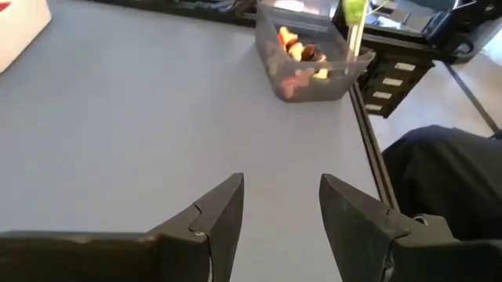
[request] the move, not forward, that aims the claw at the dark grey tray located at (309, 66)? In m, please. Round it. Format: JSON Positive means left and down.
[reply] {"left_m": -0.06, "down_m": -0.04}
[request] How much does the wrist need to advance for the fingertips to be even with the dark grey tray located at (309, 66)? In m, please. Round it. Format: JSON
[reply] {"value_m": 0.26}
